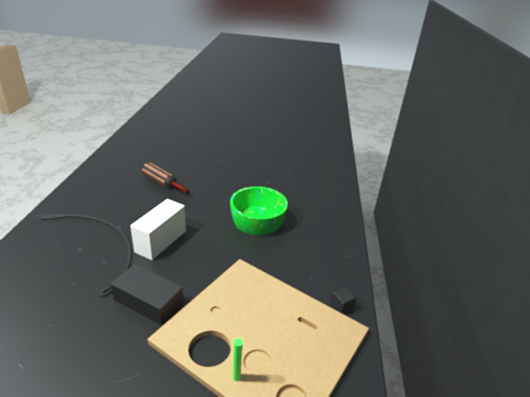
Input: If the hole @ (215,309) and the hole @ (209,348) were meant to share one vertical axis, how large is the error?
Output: 5 centimeters
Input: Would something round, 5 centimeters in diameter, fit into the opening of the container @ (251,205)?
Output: yes
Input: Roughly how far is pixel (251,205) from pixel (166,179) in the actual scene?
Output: 16 centimeters
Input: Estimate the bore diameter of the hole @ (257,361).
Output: 3 centimeters
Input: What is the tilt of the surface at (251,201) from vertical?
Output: 13 degrees
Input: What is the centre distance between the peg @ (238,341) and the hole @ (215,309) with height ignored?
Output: 9 centimeters
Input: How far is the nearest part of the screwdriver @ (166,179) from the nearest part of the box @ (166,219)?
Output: 8 centimeters
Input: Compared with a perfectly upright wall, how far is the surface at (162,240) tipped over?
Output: 0 degrees
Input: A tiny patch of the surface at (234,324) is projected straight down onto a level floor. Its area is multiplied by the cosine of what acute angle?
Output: 0 degrees
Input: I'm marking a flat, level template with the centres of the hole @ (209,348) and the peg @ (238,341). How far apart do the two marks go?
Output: 5 centimeters
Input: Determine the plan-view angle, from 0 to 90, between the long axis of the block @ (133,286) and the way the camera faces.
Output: 64 degrees
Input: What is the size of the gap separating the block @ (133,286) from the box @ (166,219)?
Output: 4 centimeters
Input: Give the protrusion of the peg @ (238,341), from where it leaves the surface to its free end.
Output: 6 centimeters
